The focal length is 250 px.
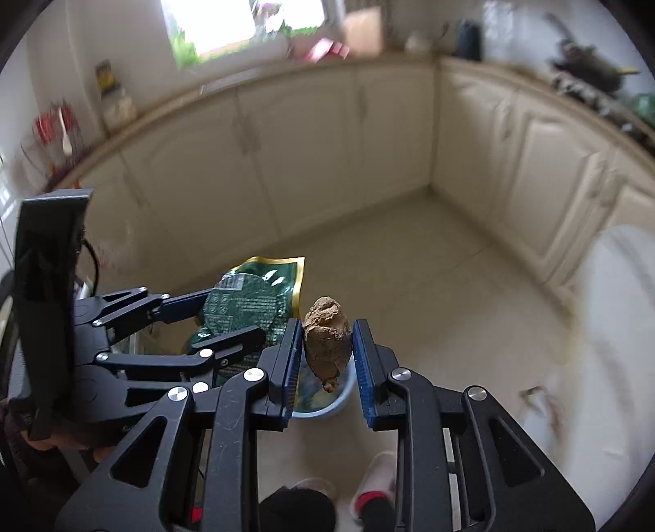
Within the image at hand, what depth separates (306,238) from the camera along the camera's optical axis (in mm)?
1119

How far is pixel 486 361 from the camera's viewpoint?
64.3cm

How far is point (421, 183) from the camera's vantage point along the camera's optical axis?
1.17 m

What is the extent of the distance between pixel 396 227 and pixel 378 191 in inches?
7.23

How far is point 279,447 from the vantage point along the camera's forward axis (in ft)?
1.89

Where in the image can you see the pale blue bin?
(323, 402)

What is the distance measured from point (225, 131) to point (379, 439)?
100.8 cm

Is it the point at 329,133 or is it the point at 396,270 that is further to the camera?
the point at 396,270

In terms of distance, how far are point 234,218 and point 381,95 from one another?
28.51 inches

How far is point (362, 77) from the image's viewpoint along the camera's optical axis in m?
0.70

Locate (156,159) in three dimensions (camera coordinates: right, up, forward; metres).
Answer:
(-0.527, 0.325, 0.618)

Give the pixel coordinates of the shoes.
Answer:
(378, 482)

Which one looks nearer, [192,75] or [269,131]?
[269,131]

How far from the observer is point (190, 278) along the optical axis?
0.99 m

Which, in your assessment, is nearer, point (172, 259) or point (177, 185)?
point (177, 185)

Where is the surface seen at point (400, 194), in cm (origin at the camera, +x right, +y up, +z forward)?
(36.7, 33.5, 116.4)

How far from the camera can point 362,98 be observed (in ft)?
2.49

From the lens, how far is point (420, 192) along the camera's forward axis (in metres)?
1.21

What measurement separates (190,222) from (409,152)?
37.35 inches
